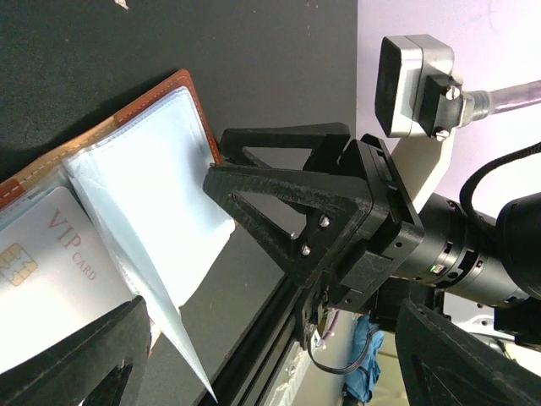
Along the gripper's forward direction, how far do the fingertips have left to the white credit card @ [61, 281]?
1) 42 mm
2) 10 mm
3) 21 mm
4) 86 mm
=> 3) 21 mm
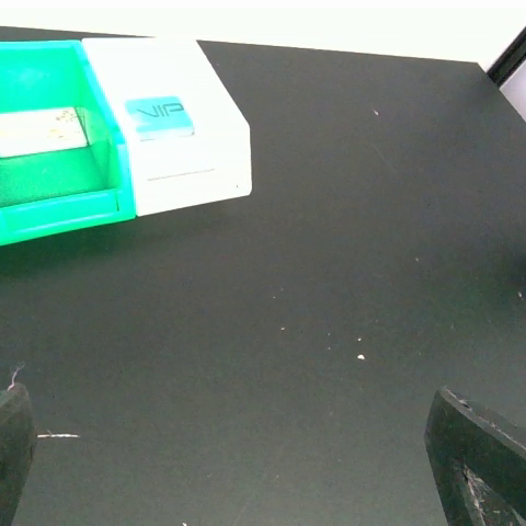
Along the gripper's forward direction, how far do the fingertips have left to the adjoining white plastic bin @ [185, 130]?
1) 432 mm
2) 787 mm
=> 1) 432 mm
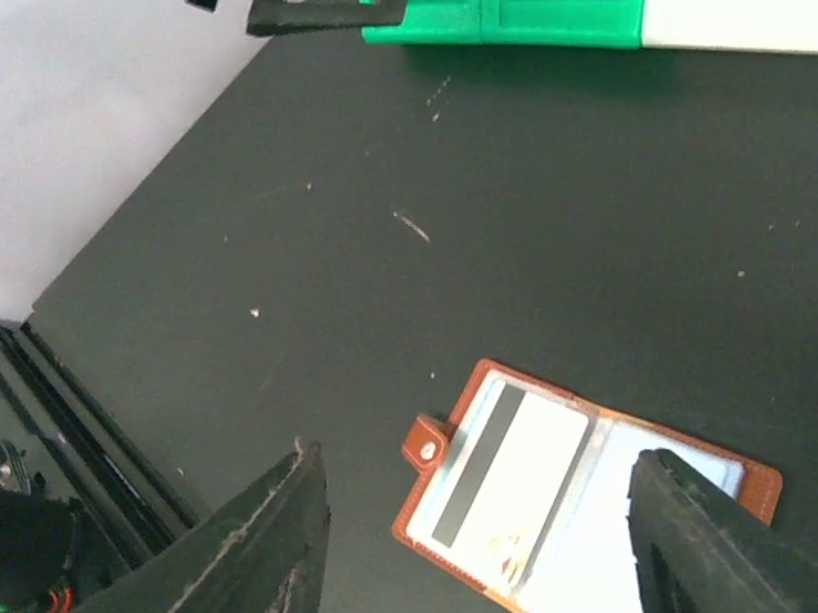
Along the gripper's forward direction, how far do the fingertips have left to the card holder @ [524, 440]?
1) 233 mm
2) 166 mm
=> 2) 166 mm
